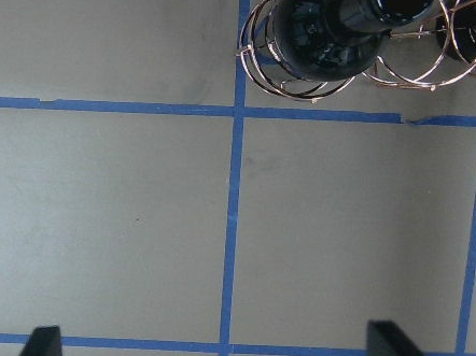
forward TCP travel left to the wine seen at (333,20) (mm): 126
lateral correction for the wine seen at (333,20): right
Wrist image vertical direction from the gripper axis for the wine seen at (333,20): up
